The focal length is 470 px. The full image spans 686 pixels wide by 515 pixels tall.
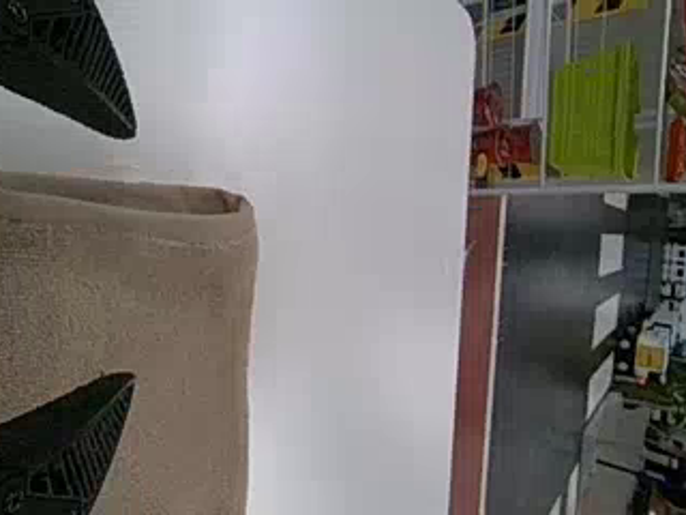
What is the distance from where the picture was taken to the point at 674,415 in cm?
775.0

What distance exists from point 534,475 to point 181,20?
15.961 feet

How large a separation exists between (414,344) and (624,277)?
28.193ft

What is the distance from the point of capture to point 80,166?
0.690 ft

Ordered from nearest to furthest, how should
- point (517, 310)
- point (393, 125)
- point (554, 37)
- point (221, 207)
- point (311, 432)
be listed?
point (221, 207)
point (311, 432)
point (393, 125)
point (554, 37)
point (517, 310)

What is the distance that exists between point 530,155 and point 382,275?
1241 mm

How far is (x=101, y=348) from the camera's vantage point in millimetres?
222

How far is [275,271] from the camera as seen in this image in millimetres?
319

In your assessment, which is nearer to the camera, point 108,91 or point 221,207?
point 108,91

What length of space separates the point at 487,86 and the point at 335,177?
1317 mm

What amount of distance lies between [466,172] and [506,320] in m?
3.103

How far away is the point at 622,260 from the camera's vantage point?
743.4 centimetres

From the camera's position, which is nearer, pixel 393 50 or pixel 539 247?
pixel 393 50

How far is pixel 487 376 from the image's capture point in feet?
10.492

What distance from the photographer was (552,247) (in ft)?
13.917

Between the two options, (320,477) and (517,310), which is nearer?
(320,477)

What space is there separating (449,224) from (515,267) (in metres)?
3.207

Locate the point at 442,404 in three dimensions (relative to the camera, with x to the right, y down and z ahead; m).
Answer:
(0.117, 0.174, 0.556)

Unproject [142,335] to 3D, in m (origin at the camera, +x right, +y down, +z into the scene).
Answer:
(-0.105, 0.041, 0.238)

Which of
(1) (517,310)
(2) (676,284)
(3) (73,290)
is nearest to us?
(3) (73,290)

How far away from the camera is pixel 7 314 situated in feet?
0.617

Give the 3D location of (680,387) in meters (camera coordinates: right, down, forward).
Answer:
(5.505, 2.121, 7.806)

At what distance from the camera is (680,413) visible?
7.648 metres
